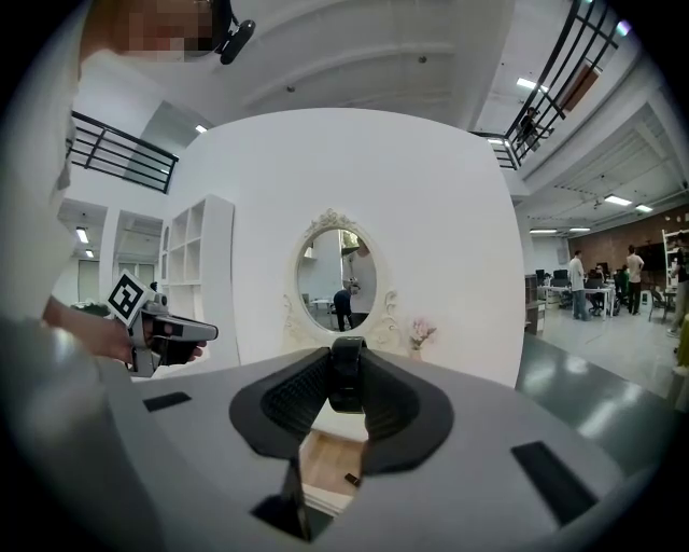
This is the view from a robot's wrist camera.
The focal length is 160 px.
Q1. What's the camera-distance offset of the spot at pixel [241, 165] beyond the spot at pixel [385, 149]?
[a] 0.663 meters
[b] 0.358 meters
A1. b

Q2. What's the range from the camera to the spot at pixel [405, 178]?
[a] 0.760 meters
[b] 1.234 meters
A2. a

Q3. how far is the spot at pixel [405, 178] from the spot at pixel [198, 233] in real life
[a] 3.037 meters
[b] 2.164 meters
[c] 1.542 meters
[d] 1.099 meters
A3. c

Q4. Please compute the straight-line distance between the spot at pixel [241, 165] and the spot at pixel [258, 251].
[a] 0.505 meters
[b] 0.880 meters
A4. b

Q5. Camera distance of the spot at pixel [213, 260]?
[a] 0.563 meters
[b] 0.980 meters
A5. b

